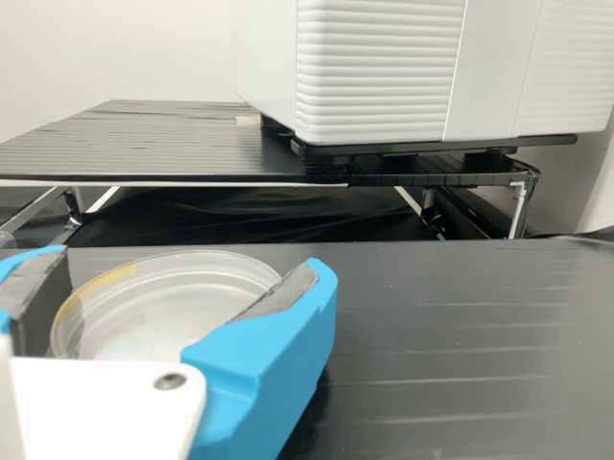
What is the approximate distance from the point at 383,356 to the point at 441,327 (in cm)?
3.7

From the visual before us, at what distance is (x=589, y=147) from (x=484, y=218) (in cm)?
13.5

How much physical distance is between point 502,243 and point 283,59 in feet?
0.798

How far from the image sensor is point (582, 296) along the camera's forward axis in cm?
22.7

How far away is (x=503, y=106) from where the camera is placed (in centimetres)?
38.1

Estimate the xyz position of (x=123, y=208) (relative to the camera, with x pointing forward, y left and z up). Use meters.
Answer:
(0.765, 0.323, 0.036)

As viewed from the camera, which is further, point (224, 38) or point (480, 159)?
point (224, 38)

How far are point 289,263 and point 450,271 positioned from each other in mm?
93

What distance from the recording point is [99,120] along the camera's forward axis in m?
0.670

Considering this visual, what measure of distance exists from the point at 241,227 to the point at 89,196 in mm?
271

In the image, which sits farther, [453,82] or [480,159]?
[480,159]

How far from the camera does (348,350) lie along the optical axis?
0.603 feet

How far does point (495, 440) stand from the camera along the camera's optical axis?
144 mm

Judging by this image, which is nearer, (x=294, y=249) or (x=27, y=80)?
(x=294, y=249)

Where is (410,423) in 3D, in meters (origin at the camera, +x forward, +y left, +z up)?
(0.150, -0.036, -0.067)

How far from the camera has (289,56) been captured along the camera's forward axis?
364mm

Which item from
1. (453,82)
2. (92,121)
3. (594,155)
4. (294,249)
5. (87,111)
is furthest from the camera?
(87,111)

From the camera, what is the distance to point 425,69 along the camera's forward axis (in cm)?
34.5

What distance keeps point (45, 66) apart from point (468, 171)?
0.983m

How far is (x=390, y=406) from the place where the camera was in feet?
0.512

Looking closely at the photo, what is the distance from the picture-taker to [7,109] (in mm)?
1025

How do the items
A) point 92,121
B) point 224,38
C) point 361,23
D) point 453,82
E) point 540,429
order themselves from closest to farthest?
point 540,429
point 361,23
point 453,82
point 92,121
point 224,38

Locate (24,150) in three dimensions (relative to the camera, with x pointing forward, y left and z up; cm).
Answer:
(47.3, 30.7, 8.5)
